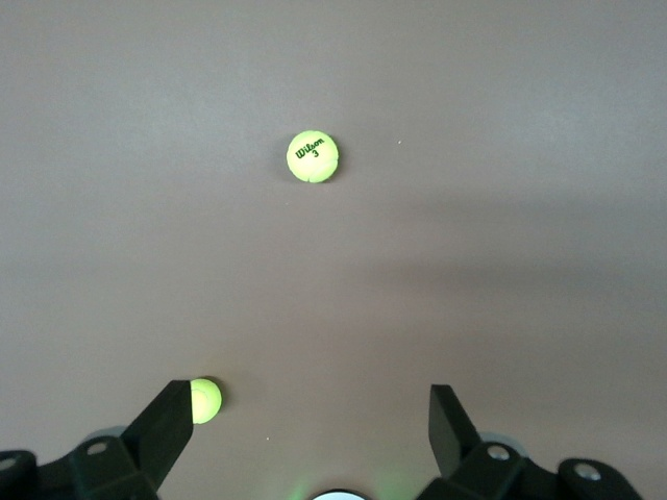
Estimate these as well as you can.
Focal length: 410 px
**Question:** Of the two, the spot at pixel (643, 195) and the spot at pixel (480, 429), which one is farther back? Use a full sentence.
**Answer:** Comparing the spot at pixel (643, 195) with the spot at pixel (480, 429), the object at greater depth is the spot at pixel (480, 429).

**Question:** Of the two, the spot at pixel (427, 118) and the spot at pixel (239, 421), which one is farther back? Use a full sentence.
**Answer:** Comparing the spot at pixel (427, 118) with the spot at pixel (239, 421), the object at greater depth is the spot at pixel (239, 421).

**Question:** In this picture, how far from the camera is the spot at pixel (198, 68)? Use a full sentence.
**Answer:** The z-distance from the camera to the spot at pixel (198, 68) is 555 mm.

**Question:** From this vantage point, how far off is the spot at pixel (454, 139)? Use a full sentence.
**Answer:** Relative to the camera, the spot at pixel (454, 139) sits at a depth of 566 mm.

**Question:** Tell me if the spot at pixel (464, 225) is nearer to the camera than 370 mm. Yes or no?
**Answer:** No

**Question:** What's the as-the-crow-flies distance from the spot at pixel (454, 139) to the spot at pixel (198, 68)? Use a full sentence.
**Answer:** From the spot at pixel (454, 139) to the spot at pixel (198, 68) it is 370 mm.

